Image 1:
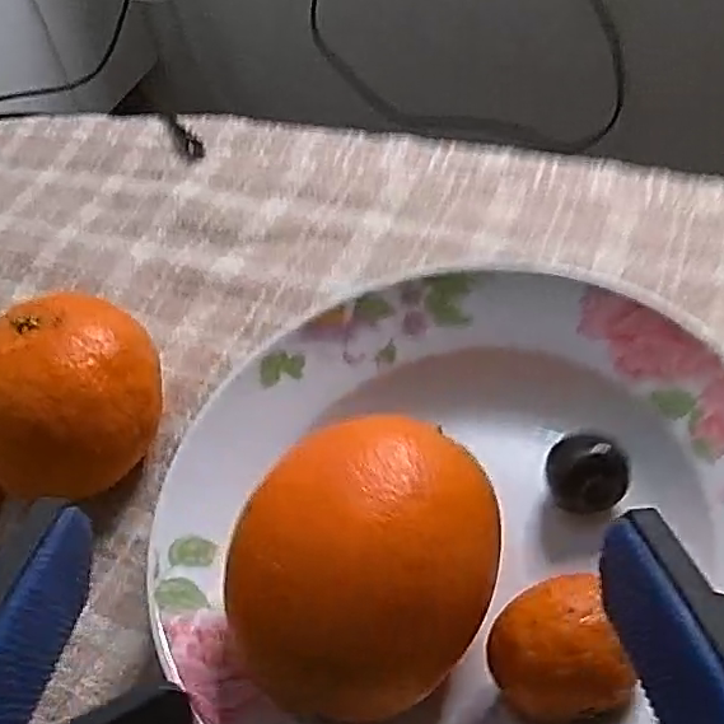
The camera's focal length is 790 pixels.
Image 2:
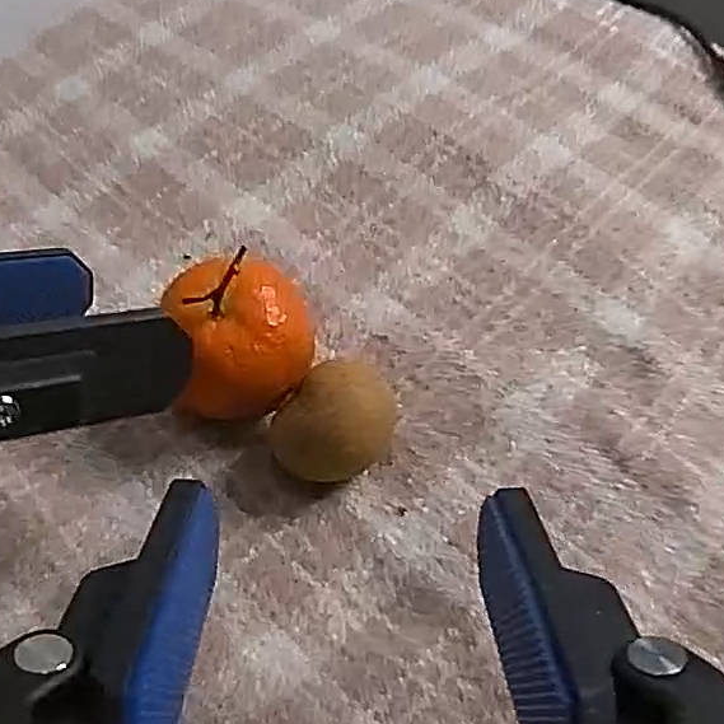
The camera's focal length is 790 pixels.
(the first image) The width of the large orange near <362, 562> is 6 centimeters.
